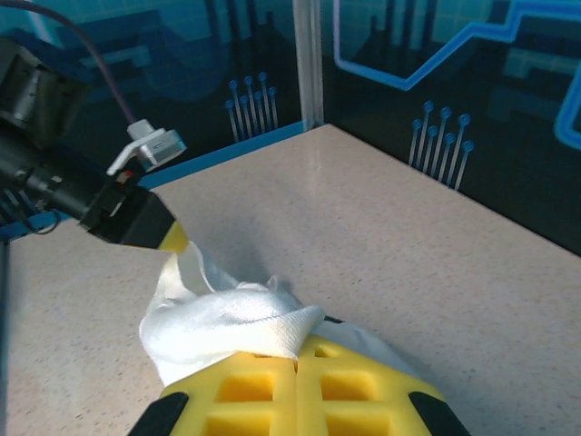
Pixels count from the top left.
the point at x=527, y=206 observed depth (centimetres)	52.4
est. distance the point at x=527, y=206 to the point at x=458, y=86 (centimetres)	21.0
the point at x=520, y=395 camera distance (centimetres)	35.5
farther item, the point at x=458, y=86 vs the point at x=60, y=77	point at x=458, y=86
the point at x=457, y=101-the point at x=14, y=64 closer to camera	point at x=14, y=64
